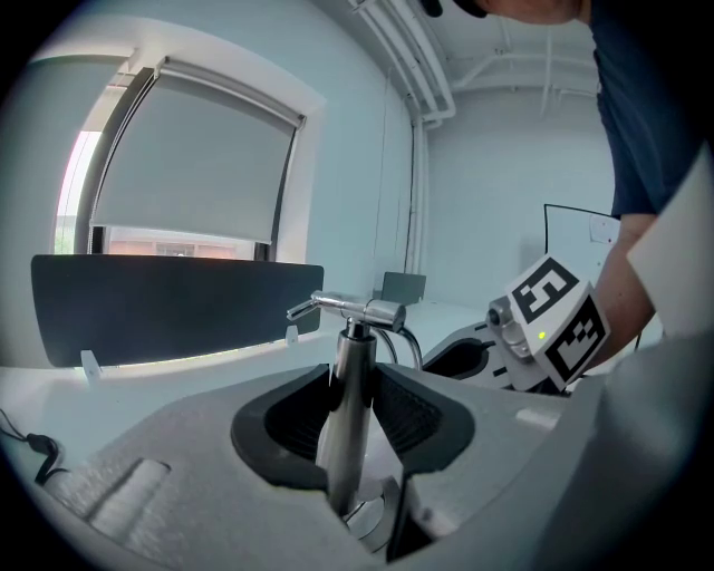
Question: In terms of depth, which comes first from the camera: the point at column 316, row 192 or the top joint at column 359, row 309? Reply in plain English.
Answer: Of the point at column 316, row 192 and the top joint at column 359, row 309, the one in front from the camera's view is the top joint at column 359, row 309.

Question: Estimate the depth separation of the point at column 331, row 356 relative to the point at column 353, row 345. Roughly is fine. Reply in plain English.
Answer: The distance from the camera to the point at column 331, row 356 exceeds that to the point at column 353, row 345 by 0.39 m.

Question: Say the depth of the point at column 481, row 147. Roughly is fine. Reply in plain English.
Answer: The depth of the point at column 481, row 147 is 1.20 m.

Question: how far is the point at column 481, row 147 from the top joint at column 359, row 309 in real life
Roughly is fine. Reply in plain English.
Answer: The distance from the top joint at column 359, row 309 to the point at column 481, row 147 is 2.20 m.

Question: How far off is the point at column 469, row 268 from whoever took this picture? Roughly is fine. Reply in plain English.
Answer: Along the camera's viewing axis, the point at column 469, row 268 is 1.40 m out.

